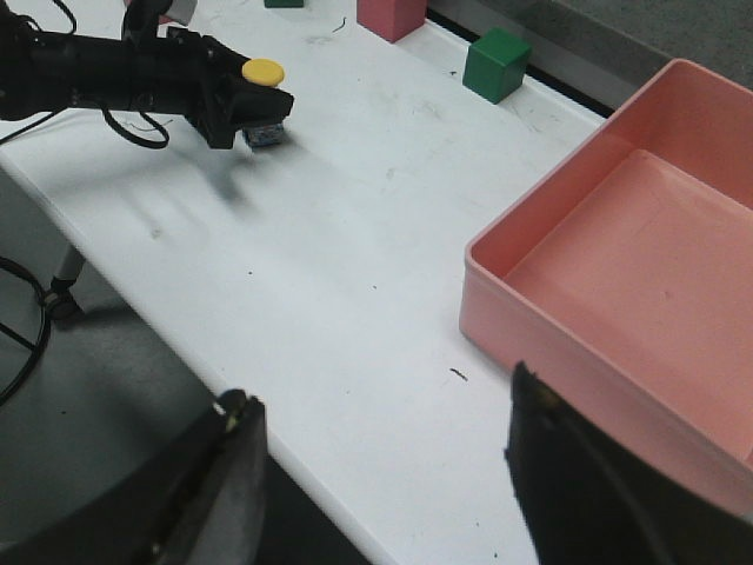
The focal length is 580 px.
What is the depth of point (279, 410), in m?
0.427
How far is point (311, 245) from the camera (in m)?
0.514
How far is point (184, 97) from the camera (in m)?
0.499
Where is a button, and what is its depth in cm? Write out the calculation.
Position in the image: (260, 71)
Endpoints: (241, 72), (284, 72)
Span in pixels = 284 − 241 = 43 px
True span ≈ 3.8 cm
Distance = focal length × true span ÷ span in pixels = 580 × 3.8 ÷ 43 = 51.3 cm
